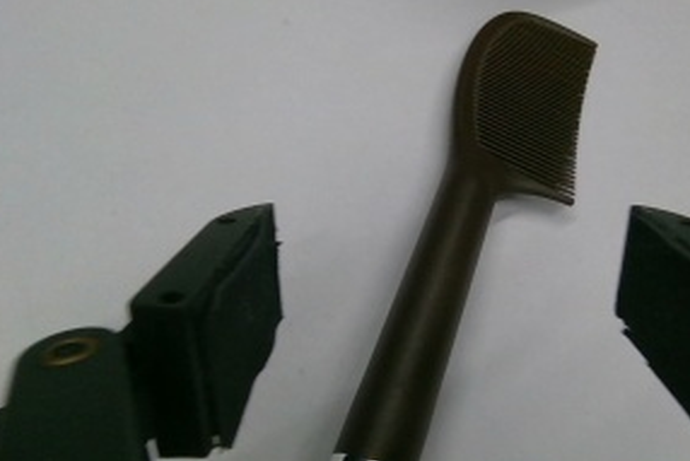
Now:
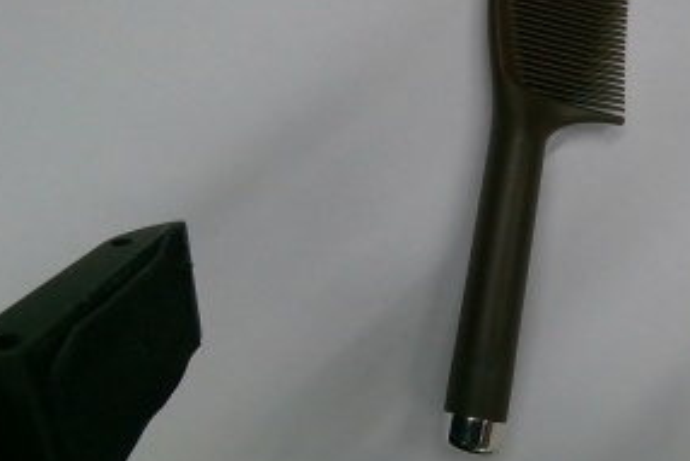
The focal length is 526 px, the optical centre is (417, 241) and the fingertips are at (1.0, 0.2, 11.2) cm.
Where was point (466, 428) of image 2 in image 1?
out of view
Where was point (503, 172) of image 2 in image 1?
[449, 208]
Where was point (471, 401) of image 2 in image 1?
[372, 440]
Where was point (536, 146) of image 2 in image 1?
[486, 194]
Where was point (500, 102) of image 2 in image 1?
[456, 154]
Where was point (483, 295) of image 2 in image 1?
[409, 317]
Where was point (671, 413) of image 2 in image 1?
out of view
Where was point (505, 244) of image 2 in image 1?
[442, 273]
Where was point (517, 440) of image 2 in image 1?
out of view
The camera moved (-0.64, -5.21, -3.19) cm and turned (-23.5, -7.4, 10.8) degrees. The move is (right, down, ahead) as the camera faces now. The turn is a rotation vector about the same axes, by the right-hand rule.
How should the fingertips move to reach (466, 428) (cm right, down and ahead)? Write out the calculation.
Same point in image 1: out of view, so can't triangulate
Estimated depth ~ 14.9 cm
Right of the camera = (x - centre x) * depth / focal length = (466 - 417) * 14.9 / 526 = 1.4 cm
Down from the camera = (y - centre y) * depth / focal length = (428 - 241) * 14.9 / 526 = 5.3 cm
Offset = (right, down, depth) - fingertips = (1.4, 5.3, 14.9) - (1.0, 0.2, 11.2) = (0.4, 5.1, 3.7) cm
Would closing now pinch that exact spot? no
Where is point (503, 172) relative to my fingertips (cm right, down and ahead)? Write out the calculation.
Same point in image 1: (449, 208)
Lens distortion: small
Without the rotation = (449, 208) rotated by (23.5, 7.4, -10.8) degrees = (497, -43)
Shift in y = -43 - 172 = -215 px
Pixels from centre = -43 - 241 = -284 px
Depth = (focal length * move down - pixels from centre * move ahead) / shift = (526 * (-5.21) - (-284) * (-3.19)) / (-215) = (-2740.46 - 905.96) / (-215) = -3646.42 / (-215) = 17.0 cm
Right of the camera = (x - centre x) * depth / focal length = (503 - 417) * 17.0 / 526 = 2.8 cm
Down from the camera = (y - centre y) * depth / focal length = (172 - 241) * 17.0 / 526 = -2.2 cm
Offset = (right, down, depth) - fingertips = (2.8, -2.2, 17.0) - (1.0, 0.2, 11.2) = (1.8, -2.4, 5.8) cm
Would closing now pinch that exact spot? no
